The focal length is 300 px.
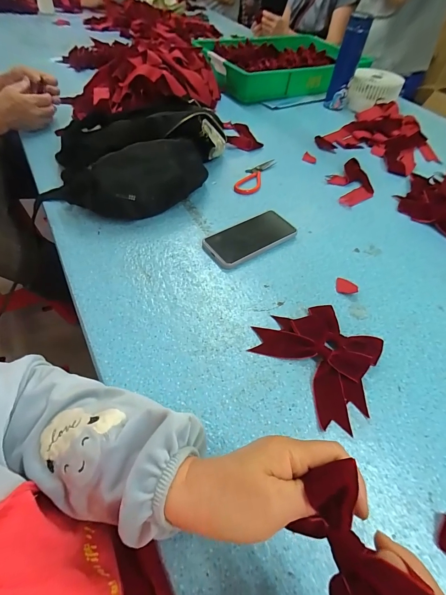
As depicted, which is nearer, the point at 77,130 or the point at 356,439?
the point at 356,439

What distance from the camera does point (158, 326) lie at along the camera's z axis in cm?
41.8

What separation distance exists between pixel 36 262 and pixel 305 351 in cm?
61.0

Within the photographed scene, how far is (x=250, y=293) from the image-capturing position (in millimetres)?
467

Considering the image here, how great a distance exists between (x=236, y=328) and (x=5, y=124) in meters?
0.648

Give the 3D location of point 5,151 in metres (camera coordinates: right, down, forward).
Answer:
(-0.578, -0.388, 0.804)

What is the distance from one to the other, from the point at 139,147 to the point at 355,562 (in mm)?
601

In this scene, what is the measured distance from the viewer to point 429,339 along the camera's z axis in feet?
1.432

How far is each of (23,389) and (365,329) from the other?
422 mm

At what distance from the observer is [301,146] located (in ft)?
2.542

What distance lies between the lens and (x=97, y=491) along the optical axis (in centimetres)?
22.5

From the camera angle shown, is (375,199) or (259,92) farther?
(259,92)

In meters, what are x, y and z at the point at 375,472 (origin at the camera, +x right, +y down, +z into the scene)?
(0.163, 0.187, 0.324)

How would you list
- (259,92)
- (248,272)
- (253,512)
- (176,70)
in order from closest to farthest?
1. (253,512)
2. (248,272)
3. (176,70)
4. (259,92)

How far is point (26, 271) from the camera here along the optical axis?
682 mm

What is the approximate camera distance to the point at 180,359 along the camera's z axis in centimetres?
39.0

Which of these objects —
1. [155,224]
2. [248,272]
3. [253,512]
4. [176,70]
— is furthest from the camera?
[176,70]

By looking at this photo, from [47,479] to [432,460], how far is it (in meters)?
0.387

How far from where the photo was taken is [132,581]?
0.332 meters

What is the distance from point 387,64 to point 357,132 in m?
0.467

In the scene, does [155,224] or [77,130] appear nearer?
[155,224]

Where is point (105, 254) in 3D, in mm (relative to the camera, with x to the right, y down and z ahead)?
(-191, -70, 491)

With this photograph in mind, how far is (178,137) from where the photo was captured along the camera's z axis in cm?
59.3
